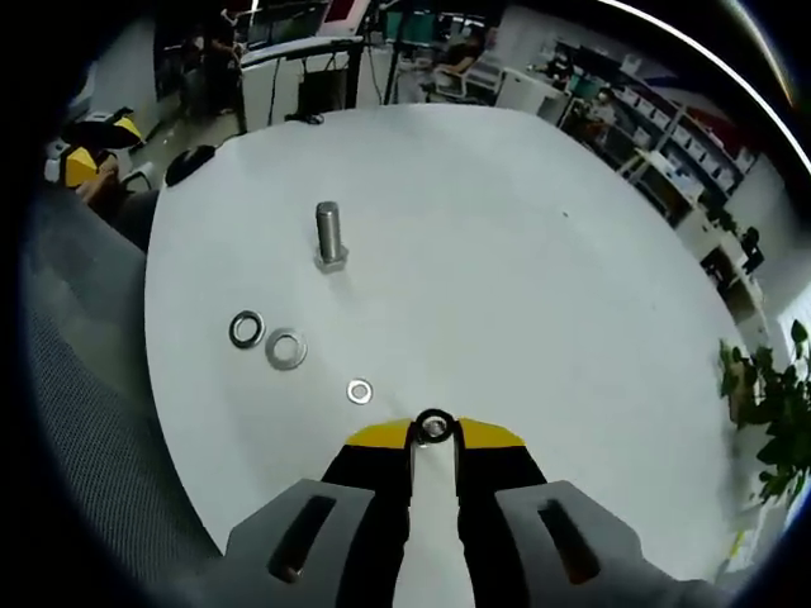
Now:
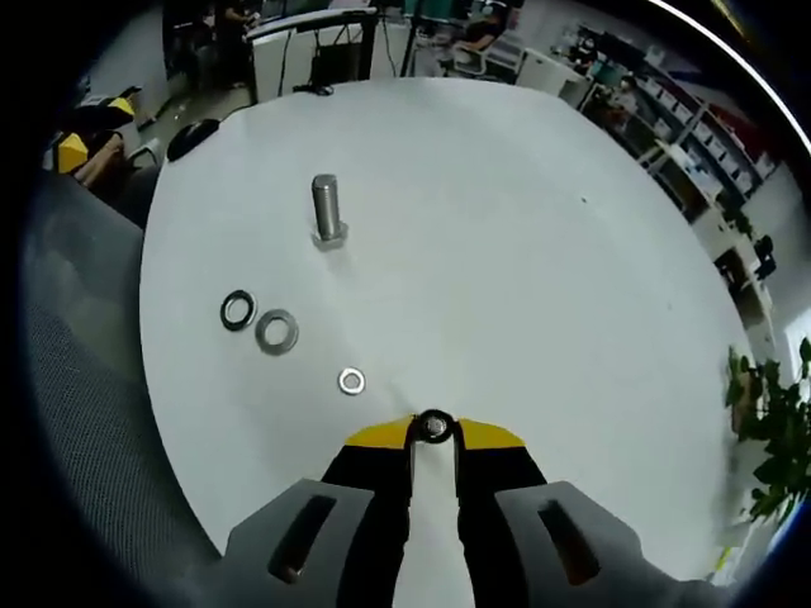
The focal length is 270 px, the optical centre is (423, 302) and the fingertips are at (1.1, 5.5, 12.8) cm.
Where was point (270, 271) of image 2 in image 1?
[274, 291]
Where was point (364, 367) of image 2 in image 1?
[370, 378]
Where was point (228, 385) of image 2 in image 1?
[238, 400]
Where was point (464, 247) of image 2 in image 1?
[455, 266]
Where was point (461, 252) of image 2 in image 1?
[453, 270]
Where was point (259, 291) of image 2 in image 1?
[265, 311]
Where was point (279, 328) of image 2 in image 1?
[288, 345]
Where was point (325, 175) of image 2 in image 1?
[327, 202]
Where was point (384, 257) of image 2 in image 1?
[382, 278]
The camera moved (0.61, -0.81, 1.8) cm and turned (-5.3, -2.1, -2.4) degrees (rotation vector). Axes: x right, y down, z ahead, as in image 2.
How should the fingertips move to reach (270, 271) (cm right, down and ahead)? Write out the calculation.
In image 1: (274, 291)
Lens distortion: too large to triangulate
Depth ≈ 20.2 cm
Right of the camera ≈ -13.1 cm
Down from the camera ≈ -2.6 cm
Offset = (right, down, depth) − fingertips = (-13.1, -2.6, 20.2) − (1.1, 5.5, 12.8) = (-14.2, -8.1, 7.4) cm
If I closed now, would that point be between the fingertips? no
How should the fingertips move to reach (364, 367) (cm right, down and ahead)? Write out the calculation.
In image 1: (370, 378)
Lens distortion: too large to triangulate
Depth ≈ 18.5 cm
Right of the camera ≈ -4.2 cm
Down from the camera ≈ 4.6 cm
Offset = (right, down, depth) − fingertips = (-4.2, 4.6, 18.5) − (1.1, 5.5, 12.8) = (-5.3, -0.9, 5.7) cm
If I closed now, would that point be between the fingertips? no
